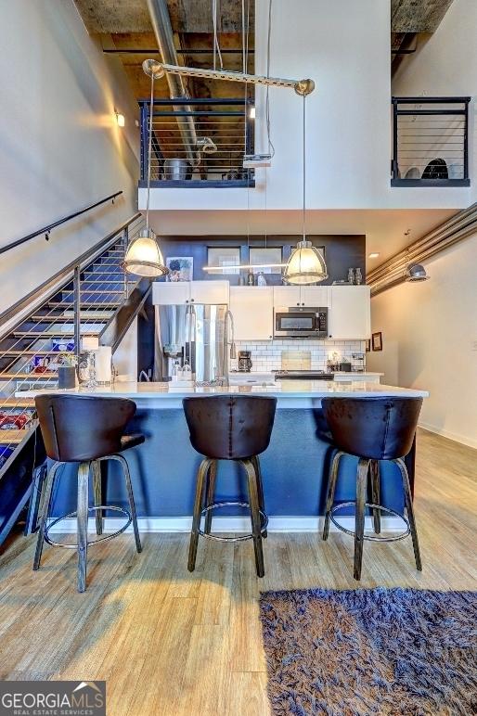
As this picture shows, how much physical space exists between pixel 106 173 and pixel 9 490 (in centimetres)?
528

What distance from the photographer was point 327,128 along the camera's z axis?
13.6 ft

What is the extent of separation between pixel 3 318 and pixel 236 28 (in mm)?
5151

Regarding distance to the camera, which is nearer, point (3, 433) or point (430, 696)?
point (430, 696)

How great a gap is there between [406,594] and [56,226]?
463 cm

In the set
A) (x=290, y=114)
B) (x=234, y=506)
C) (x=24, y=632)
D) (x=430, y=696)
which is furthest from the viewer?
(x=290, y=114)

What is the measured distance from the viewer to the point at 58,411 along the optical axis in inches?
68.5

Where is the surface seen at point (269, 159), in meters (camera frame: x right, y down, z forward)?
(0.34, -2.18, 3.74)

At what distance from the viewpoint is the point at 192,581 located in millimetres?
1801

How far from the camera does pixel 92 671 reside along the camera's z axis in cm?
128

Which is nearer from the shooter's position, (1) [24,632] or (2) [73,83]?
(1) [24,632]

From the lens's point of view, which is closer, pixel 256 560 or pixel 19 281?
pixel 256 560

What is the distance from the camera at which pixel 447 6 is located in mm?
4582

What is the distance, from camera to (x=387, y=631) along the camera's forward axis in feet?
4.75

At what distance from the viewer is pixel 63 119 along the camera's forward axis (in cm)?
431

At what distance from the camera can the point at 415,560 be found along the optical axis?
1.96 metres

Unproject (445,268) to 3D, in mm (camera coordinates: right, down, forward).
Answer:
(3020, -1304, 4949)

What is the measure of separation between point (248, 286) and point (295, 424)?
310cm

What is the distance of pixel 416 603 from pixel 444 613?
4.5 inches

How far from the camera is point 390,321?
7.04 meters

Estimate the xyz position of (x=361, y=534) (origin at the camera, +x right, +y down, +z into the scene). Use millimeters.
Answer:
(641, 922, 1773)

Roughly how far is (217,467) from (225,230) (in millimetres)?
3800

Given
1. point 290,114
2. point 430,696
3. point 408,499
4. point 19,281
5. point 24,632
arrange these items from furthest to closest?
point 290,114 > point 19,281 > point 408,499 > point 24,632 > point 430,696
